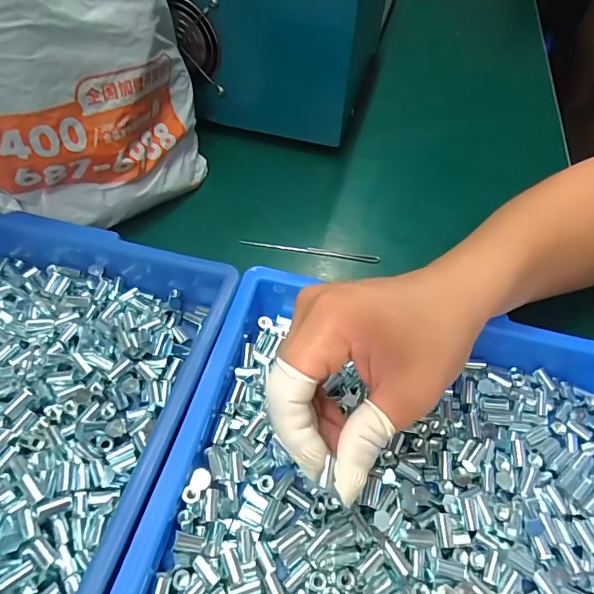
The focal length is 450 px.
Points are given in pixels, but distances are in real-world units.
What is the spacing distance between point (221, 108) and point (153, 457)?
37.6 cm

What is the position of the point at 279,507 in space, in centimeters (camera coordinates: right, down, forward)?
(-0.9, 12.1, 25.8)

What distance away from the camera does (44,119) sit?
30.2 centimetres

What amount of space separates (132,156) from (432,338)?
28.3 cm

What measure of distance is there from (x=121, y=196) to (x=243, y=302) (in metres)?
0.147

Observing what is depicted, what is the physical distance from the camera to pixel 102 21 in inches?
12.04

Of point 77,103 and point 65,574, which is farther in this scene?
point 77,103

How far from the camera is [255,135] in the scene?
501 mm

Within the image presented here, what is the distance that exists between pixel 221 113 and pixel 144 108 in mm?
144

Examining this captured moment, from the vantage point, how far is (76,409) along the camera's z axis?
0.932 ft

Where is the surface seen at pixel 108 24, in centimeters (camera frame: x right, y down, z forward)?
(-12.8, -18.6, 31.0)

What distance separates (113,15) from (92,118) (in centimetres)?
7.0

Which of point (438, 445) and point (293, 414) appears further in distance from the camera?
point (438, 445)

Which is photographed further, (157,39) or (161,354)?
(157,39)

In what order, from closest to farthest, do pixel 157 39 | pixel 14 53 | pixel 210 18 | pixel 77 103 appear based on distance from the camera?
pixel 14 53 → pixel 77 103 → pixel 157 39 → pixel 210 18

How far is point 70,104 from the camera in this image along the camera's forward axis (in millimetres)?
312

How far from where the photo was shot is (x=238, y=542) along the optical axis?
9.72 inches

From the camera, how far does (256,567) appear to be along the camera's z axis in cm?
24.0

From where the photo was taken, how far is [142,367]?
303 mm

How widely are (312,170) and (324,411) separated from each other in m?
0.315

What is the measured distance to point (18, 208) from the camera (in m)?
0.351

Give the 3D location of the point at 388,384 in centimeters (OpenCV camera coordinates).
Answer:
(4.5, 4.3, 21.7)

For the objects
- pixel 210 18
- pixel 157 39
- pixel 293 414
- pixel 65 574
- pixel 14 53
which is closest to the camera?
pixel 293 414
